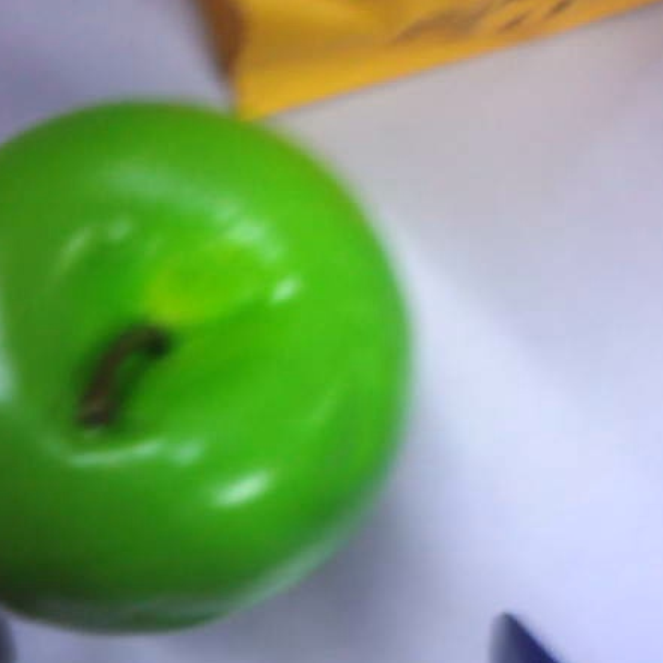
Which half of a non-mirrored copy of this photo contains the apple near 137,364, right or left?
=> left
With col = 1 - int(2 * x / width), which index would the apple near 137,364 get, column 1 or column 0?
=> column 1
